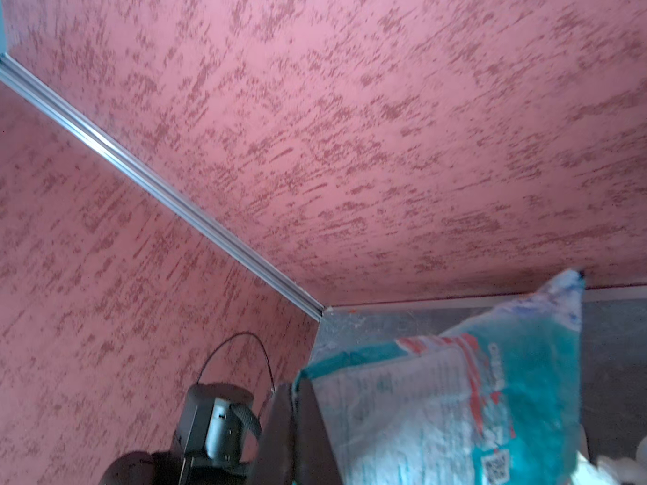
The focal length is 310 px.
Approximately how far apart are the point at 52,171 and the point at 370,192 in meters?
0.630

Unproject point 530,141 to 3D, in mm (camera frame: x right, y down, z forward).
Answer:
(244, -115, 400)

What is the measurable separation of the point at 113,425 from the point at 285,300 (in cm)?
49.0

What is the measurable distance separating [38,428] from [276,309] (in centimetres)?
55.3

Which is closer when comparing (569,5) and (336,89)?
(569,5)

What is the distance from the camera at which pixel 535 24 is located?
1.000 feet

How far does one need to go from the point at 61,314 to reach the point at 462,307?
79.5 cm

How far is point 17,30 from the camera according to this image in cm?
46.5

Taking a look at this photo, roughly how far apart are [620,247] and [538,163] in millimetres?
196

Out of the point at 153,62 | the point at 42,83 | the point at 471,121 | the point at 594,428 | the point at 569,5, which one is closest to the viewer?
the point at 569,5

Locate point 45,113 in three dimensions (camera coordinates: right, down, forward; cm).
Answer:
(-57.6, -24.9, 57.7)

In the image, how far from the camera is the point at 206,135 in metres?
0.539

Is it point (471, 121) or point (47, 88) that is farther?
point (47, 88)

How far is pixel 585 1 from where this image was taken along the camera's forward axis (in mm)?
285

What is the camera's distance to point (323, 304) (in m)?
1.008

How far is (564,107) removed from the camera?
36.0 cm

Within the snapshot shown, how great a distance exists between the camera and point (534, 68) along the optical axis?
1.104 ft

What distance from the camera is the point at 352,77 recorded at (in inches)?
15.23

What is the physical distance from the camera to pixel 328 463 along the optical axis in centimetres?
6.9

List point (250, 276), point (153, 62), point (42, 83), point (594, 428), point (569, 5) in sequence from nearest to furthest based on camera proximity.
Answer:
point (569, 5), point (153, 62), point (594, 428), point (42, 83), point (250, 276)

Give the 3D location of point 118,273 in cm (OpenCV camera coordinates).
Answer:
(-44.1, 6.3, 63.6)

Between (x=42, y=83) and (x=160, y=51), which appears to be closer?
(x=160, y=51)

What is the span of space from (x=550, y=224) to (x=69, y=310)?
83.4cm
